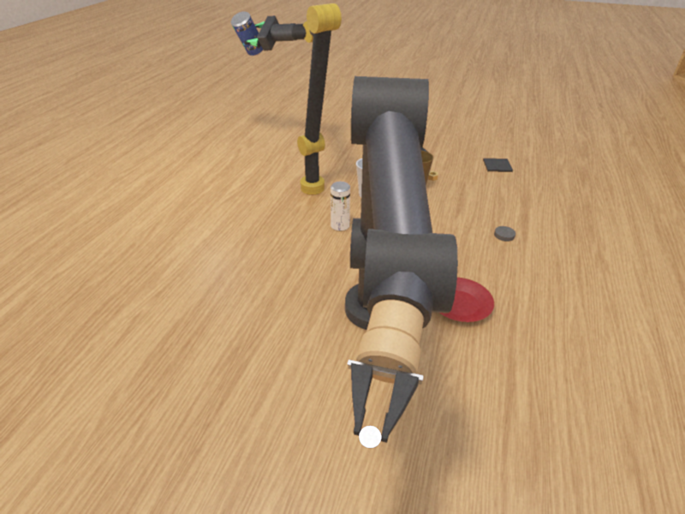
(1) Which is farther away in this picture, the plate at (x=470, y=301) or pixel (x=371, y=65)?
Solution: That's pixel (x=371, y=65).
(2) Distance from camera: which is greater, the coin at (x=370, y=437) or pixel (x=535, y=218)?
Solution: Pixel (x=535, y=218) is more distant.
(3) distance from camera to the cap at (x=504, y=233), in m?
Solution: Estimated at 1.33 metres.
(4) i need the depth for the tile at (x=497, y=164)
Give it in m.
Solution: It's 1.66 metres away.
(5) Could you figure out which of pixel (x=349, y=146) and pixel (x=651, y=427) is farther away?
Solution: That would be pixel (x=349, y=146).
